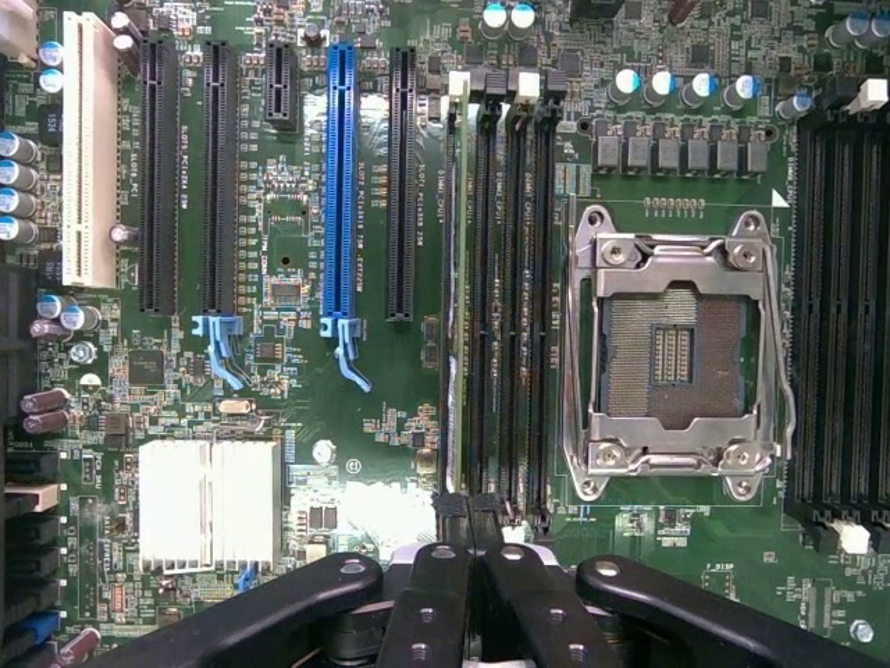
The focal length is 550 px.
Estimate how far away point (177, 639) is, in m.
0.077
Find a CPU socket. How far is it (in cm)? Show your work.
Location: (680, 348)
Opposite edges: (677, 235), (677, 475)
Size in pixels = 475 - 235 = 240 px
Physical size ~ 8.4 cm
Distance from the camera = focal length * physical size / size in pixels = 550 * 8.4 / 240 = 19.2 cm
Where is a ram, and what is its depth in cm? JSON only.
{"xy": [463, 306], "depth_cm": 18.7}
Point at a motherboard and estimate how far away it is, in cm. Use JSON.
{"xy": [277, 416], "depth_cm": 19.1}
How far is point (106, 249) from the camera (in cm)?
18.1
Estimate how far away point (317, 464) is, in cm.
19.2
